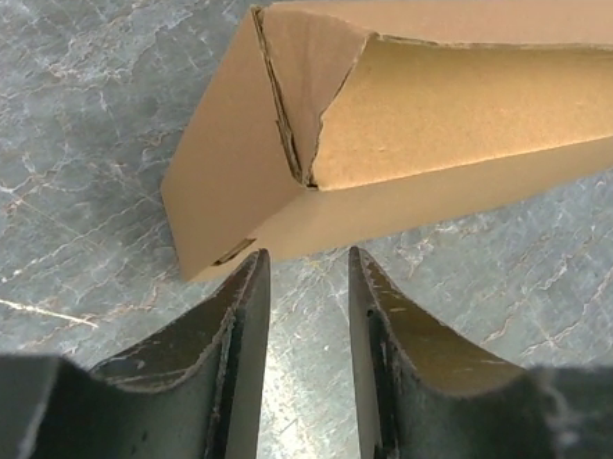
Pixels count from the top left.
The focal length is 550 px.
how far forward must the claw go to be level with the box at <351, 122>
In inches, please.

1.6 inches

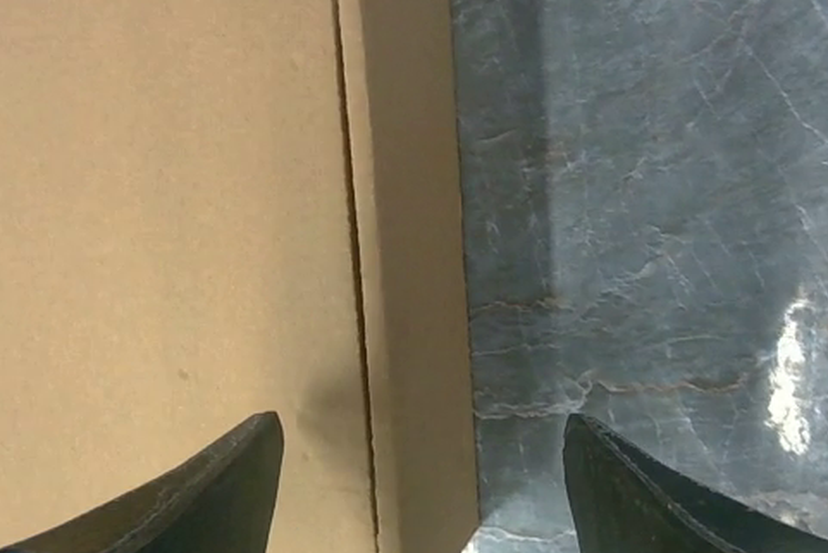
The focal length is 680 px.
how far forward must the claw go to be level with the box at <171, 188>
In inches, please.

2.1 inches

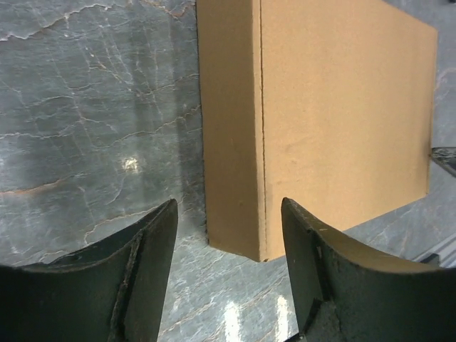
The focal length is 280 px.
how far forward must the claw go to be level with the box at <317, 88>
In inches, please.

3.1 inches

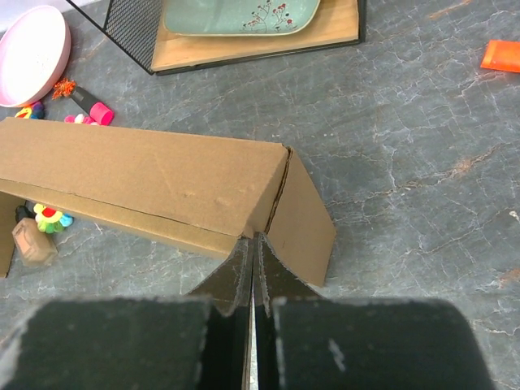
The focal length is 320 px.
how far forward must the claw go to be level with the box at <192, 192>
In inches, please.

1.1 inches

